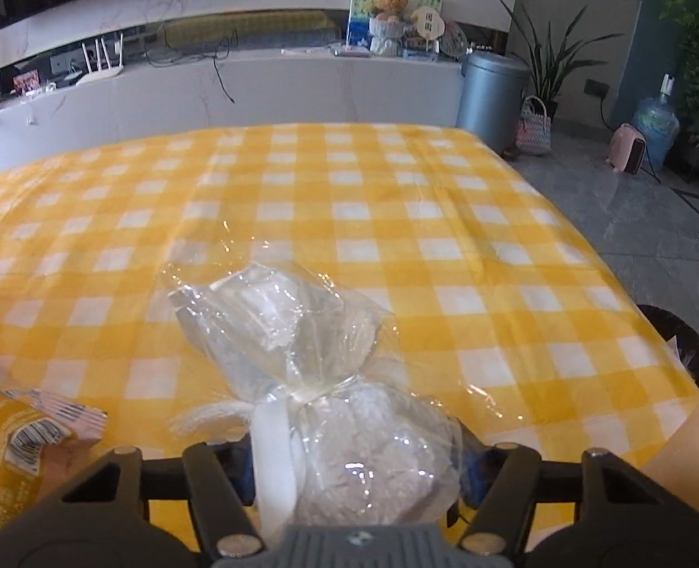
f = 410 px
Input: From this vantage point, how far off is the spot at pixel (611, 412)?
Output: About 192 mm.
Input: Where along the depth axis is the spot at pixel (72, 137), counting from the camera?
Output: About 1348 mm.
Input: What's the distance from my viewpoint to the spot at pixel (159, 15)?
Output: I'd estimate 1312 mm.
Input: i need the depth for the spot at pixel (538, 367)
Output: I'd say 216 mm.
